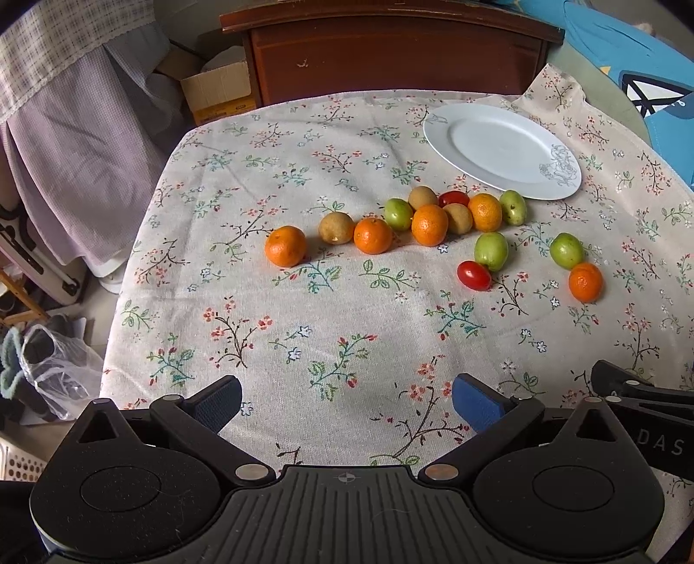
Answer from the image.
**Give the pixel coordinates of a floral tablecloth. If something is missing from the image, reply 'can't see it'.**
(303, 303)

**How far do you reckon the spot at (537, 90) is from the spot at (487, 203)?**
0.324 m

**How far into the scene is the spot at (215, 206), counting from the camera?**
0.294 m

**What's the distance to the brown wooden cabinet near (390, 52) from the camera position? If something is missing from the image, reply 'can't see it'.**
0.343 m

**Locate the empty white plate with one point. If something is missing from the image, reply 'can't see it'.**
(498, 147)

